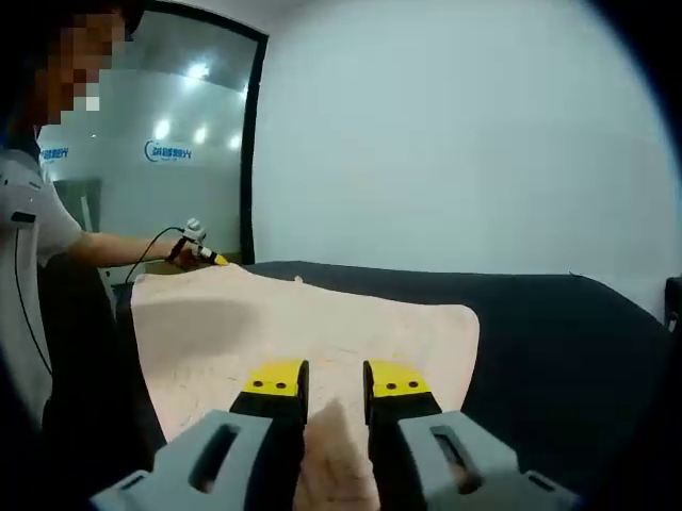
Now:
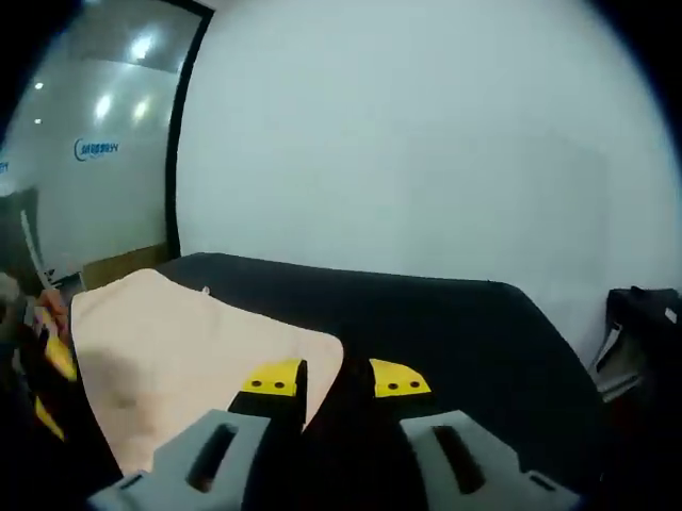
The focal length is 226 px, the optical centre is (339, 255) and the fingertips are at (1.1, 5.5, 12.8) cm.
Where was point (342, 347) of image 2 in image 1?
[475, 320]
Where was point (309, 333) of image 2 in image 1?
[430, 308]
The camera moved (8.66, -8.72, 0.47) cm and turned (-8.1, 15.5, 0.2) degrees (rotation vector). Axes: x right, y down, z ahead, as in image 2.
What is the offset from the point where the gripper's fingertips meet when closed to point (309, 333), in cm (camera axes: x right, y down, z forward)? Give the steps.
In image 1: (430, 308)
Lens distortion: small
With the camera's turn undone = (430, 308) rotated by (8.1, -15.5, -0.2) degrees = (363, 272)
Parallax in y = 272 − 333 = -61 px
Pixels from centre = 272 − 255 = 17 px
Depth = (focal length × move down − pixels from centre × move ahead) / parallax = (226 × (-8.72) − 17 × 0.47) / (-61) = (-1970.72 − 7.99) / (-61) = -1978.71 / (-61) = 32.4 cm
Right of the camera ≈ -4.6 cm
Down from the camera ≈ 11.9 cm
From the fingertips = (right, down, depth) − fingertips = (-4.6, 11.9, 32.4) − (1.1, 5.5, 12.8) = (-5.7, 6.4, 19.6) cm
Between the fingers? no
